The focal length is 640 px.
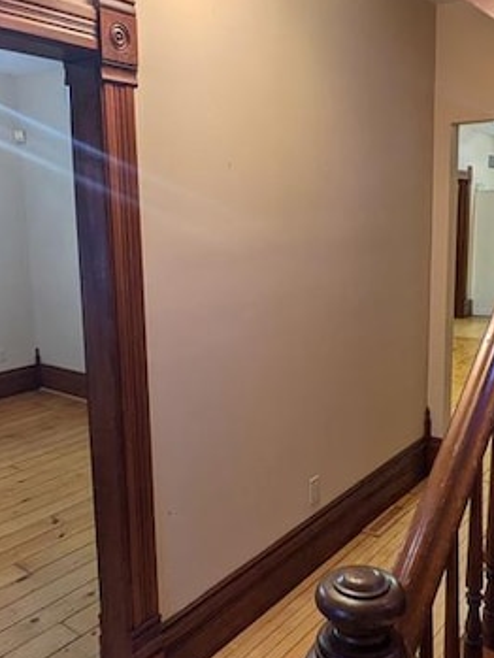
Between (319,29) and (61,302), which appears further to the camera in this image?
(61,302)

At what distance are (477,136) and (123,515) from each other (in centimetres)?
794

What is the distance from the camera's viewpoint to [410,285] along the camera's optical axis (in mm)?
3582

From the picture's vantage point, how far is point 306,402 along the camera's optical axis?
284cm

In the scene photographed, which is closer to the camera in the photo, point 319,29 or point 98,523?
point 98,523

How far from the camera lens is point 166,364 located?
216 centimetres

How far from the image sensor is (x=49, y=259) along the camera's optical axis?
5.80 metres

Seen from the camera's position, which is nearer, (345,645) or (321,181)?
(345,645)

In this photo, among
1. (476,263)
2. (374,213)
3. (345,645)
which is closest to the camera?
(345,645)

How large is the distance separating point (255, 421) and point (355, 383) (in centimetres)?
79

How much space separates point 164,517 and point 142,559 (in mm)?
158

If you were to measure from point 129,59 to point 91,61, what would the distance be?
11cm

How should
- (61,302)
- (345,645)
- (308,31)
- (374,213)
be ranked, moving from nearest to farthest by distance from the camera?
(345,645) < (308,31) < (374,213) < (61,302)

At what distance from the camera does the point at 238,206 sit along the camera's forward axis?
2.37 meters

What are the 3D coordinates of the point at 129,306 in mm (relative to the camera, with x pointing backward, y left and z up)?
(-1979, 350, 73)

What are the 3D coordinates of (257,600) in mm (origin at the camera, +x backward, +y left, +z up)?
(-2623, -52, -1083)

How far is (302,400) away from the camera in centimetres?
282

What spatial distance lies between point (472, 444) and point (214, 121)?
1.52m

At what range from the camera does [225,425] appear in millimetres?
2421

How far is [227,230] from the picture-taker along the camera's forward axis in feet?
7.66

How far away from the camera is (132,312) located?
1990 millimetres

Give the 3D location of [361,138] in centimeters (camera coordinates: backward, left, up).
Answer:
(-299, -55, 91)

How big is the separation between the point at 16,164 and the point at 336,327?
13.0ft
